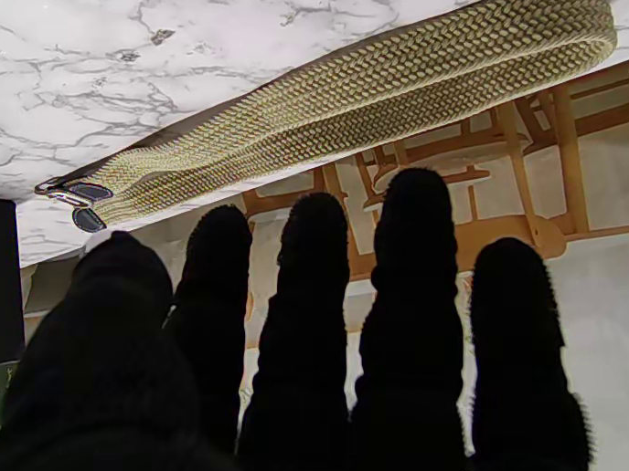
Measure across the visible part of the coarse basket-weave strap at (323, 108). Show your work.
Actual span: about 37.3 cm
Endpoints: (95, 184), (611, 14)
Span in the image = sqrt((611 - 95)^2 + (184 - 14)^2) = 543 px
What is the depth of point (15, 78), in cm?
26.0
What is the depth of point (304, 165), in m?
0.397
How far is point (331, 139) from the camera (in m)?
0.368
